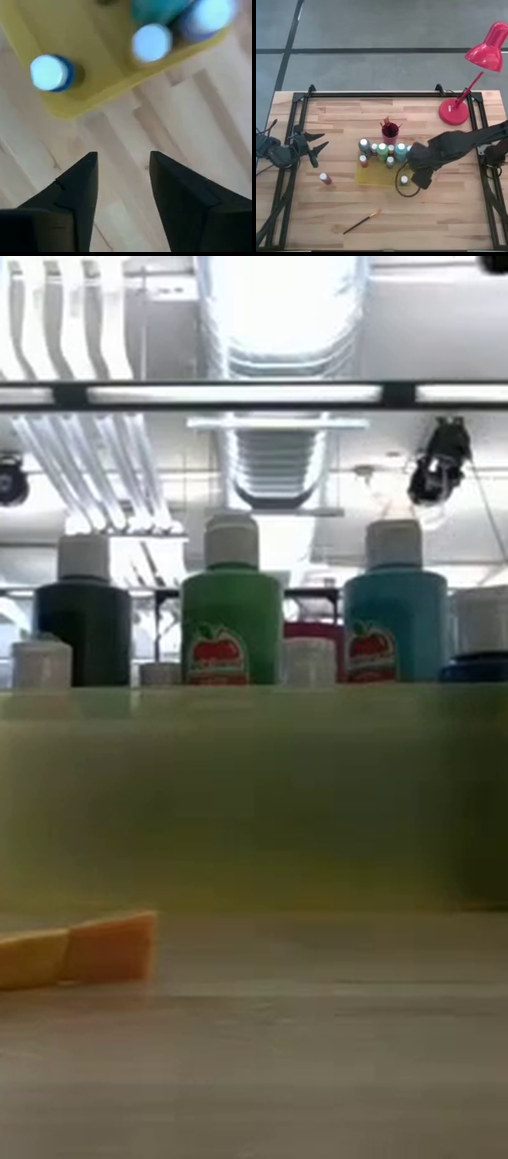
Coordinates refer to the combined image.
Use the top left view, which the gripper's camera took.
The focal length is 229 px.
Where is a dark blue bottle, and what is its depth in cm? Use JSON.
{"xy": [51, 72], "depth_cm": 18.0}
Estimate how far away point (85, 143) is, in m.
0.296
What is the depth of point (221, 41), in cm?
26.3
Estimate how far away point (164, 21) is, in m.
0.201
